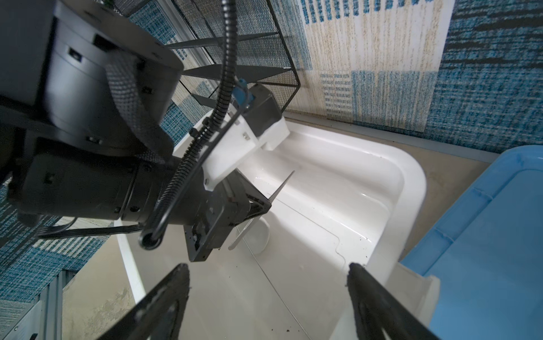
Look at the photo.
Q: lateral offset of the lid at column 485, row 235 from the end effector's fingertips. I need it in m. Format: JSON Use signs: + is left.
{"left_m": -0.262}
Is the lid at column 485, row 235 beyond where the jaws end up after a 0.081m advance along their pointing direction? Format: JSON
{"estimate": true}
